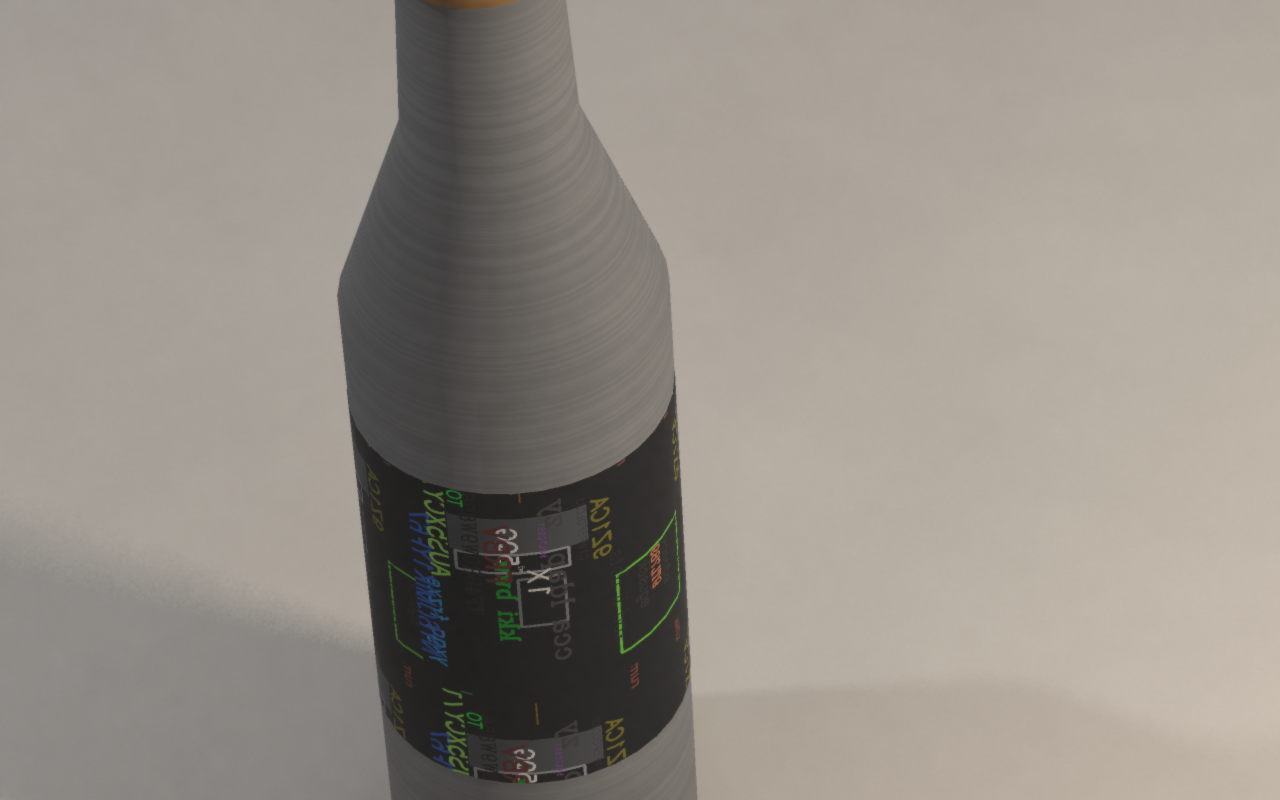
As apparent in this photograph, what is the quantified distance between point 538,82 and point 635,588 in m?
0.114

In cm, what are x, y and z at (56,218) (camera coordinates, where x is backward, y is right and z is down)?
(-124.3, -12.9, -4.0)

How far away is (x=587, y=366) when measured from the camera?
0.989 meters

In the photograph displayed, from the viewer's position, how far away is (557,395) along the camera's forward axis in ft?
3.246

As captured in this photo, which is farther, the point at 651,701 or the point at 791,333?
the point at 791,333

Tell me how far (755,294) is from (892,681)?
12.1 cm

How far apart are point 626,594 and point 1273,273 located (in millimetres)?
237

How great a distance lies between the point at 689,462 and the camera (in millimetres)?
1175

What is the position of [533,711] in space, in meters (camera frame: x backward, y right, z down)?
(-1.041, -0.020, 0.058)

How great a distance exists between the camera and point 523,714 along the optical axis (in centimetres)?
104.1

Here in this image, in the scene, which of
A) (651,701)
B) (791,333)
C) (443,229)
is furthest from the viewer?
(791,333)

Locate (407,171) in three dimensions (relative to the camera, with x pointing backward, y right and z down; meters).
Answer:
(-0.979, -0.041, -0.040)

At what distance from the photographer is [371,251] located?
99.2 centimetres

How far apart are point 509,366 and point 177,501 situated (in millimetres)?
204

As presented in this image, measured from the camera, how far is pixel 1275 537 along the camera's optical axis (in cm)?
115.1

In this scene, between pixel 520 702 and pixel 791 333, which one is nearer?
pixel 520 702

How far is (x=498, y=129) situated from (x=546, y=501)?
0.252 feet

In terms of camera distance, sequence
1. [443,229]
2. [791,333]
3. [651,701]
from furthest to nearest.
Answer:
[791,333], [651,701], [443,229]

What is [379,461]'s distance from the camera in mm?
1013

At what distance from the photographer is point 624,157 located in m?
1.249

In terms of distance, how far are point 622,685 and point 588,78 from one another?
0.849 feet

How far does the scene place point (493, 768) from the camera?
1.052m
